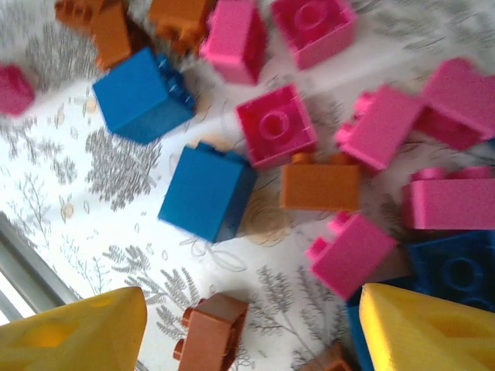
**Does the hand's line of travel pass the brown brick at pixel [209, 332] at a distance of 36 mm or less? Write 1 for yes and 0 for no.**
0

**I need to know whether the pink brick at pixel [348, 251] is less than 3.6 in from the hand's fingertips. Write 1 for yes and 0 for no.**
1

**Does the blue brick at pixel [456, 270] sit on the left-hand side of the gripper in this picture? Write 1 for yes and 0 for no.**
0

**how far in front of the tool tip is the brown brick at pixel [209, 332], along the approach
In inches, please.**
0.9 in along the approach axis.

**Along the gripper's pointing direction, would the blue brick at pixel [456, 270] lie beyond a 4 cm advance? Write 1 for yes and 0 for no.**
0

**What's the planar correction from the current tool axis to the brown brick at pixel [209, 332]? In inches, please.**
Shift 0.8 in left and 1.7 in down.

